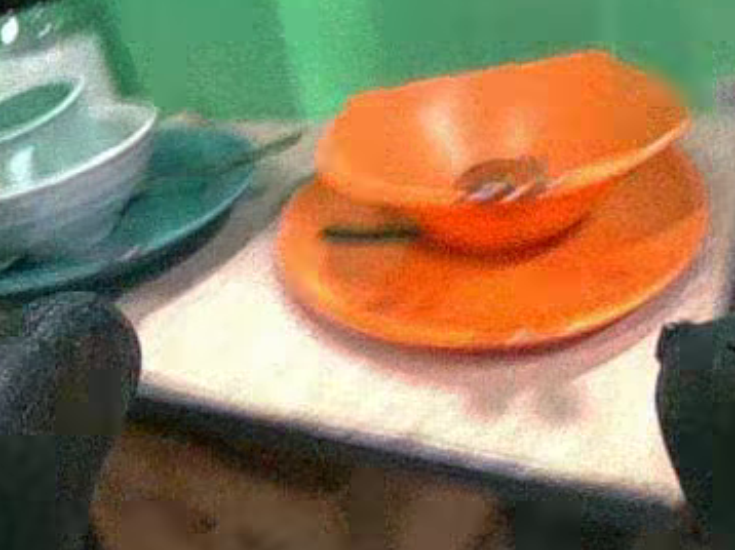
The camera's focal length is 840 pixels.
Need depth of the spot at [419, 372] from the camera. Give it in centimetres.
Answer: 34.4 centimetres.
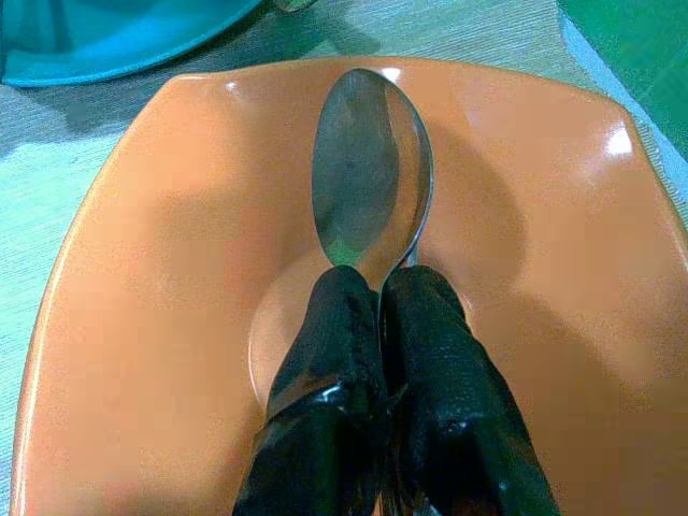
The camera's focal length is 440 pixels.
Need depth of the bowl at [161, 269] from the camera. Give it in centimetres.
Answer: 14.4 centimetres.
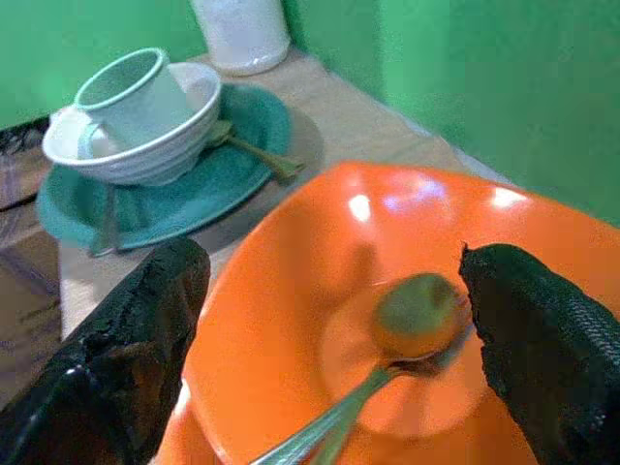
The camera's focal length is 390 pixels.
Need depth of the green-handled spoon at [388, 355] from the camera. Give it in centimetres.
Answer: 20.0 centimetres.
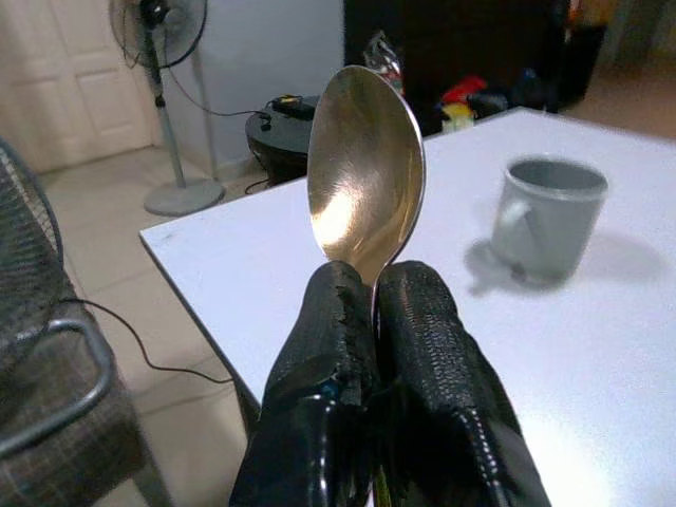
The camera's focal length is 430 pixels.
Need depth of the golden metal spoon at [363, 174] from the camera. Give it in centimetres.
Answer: 12.2 centimetres.
